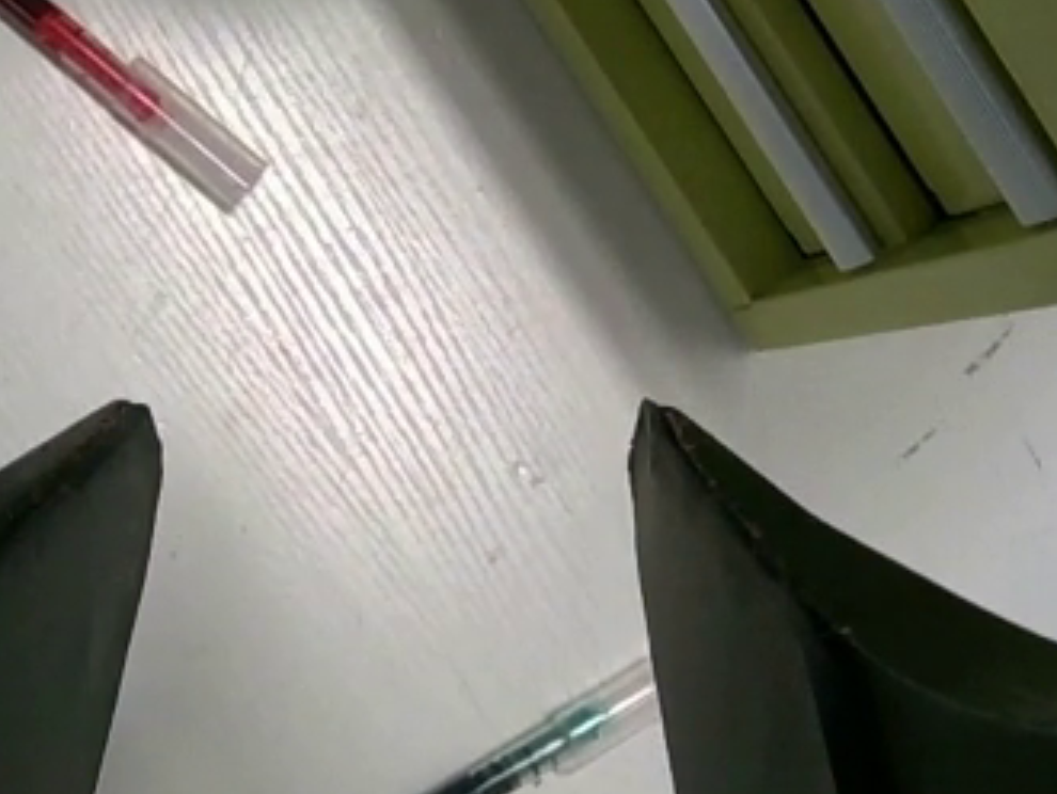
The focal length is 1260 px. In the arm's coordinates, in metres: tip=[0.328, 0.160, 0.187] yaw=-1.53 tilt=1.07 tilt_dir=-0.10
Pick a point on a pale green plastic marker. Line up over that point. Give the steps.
Pale green plastic marker: pixel (619, 709)
Going straight down, the gripper lands at: (254, 471)
Error right in the image ≈ 0.097 m
Error up in the image ≈ -0.061 m
Image right, in the arm's axes = (cos(yaw), sin(yaw)) = (cos(-1.53), sin(-1.53)) = (0.041, -0.999)
Image up, in the arm's axes = (-sin(yaw), cos(yaw)) = (0.999, 0.041)
Move = error right × image right + error up × image up = 0.097 × (0.041, -0.999) + (-0.061) × (0.999, 0.041) = (-0.057, -0.099) m
New position = tip + move = (0.328, 0.160) + (-0.057, -0.099) = (0.271, 0.061) m
Distance to move = √((-0.057)² + (-0.099)²) = 0.114 m
Lined up before the move (within 0.02 m)? 0.114 ≥ 0.02, so no
